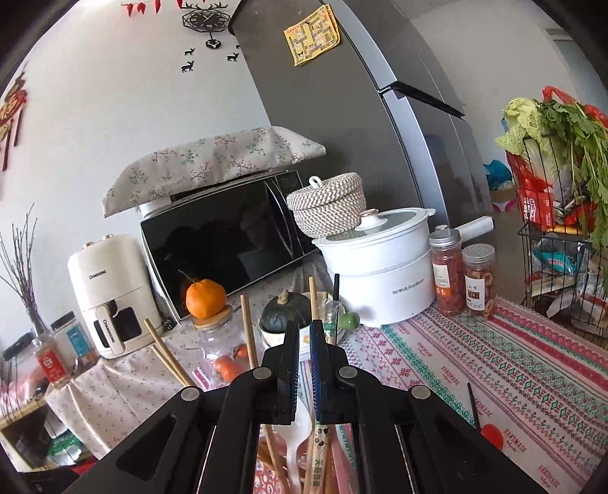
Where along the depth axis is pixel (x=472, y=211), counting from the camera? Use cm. 68.2 cm
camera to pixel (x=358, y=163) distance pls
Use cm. 66.6 cm
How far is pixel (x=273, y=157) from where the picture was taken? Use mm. 560 mm
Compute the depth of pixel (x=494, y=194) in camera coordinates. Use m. 1.793 m
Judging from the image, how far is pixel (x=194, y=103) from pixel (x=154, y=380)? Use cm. 102.7 cm
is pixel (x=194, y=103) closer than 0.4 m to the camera No
